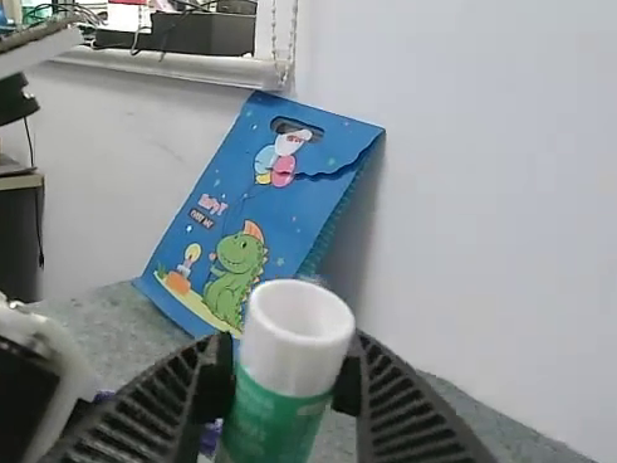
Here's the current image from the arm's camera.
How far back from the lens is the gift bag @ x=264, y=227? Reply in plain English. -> About 55.5 centimeters from the camera.
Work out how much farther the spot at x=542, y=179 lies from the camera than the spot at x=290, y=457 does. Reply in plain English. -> I'd say 32.8 centimeters.
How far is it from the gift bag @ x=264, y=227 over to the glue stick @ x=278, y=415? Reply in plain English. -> Somewhere around 44.8 centimeters.
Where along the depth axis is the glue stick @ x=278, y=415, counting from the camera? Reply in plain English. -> Maybe 11.0 centimeters.
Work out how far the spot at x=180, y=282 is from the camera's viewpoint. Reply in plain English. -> I'd say 58.9 centimeters.
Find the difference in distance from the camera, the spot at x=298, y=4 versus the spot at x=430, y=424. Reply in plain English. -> 49.0 centimeters farther.
